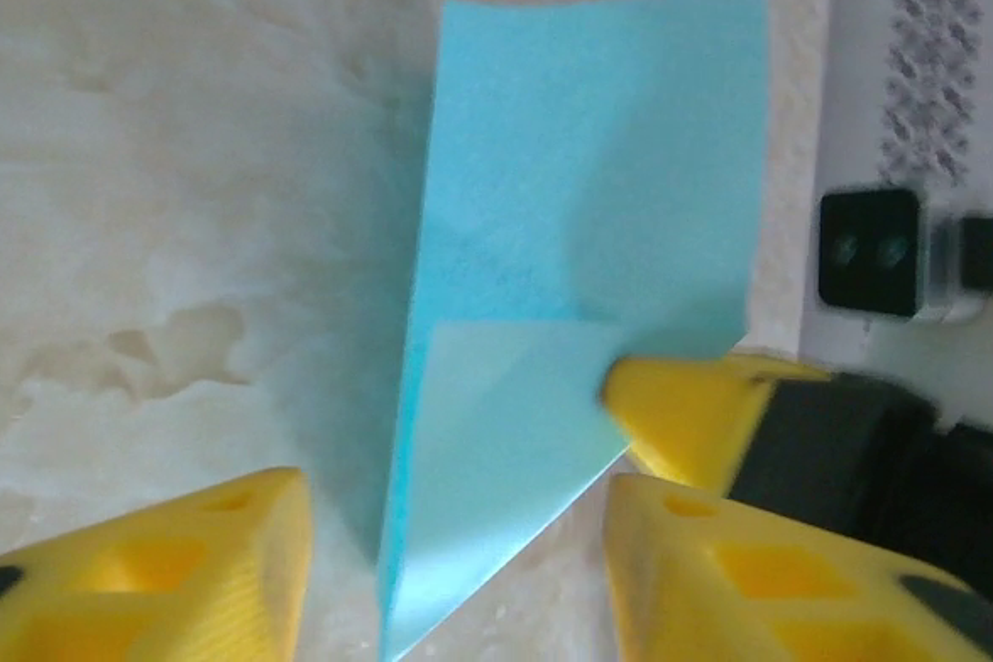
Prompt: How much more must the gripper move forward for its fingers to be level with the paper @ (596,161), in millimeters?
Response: 114 mm.

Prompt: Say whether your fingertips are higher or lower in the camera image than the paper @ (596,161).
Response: Lower.

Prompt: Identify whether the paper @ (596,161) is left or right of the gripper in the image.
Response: Right.

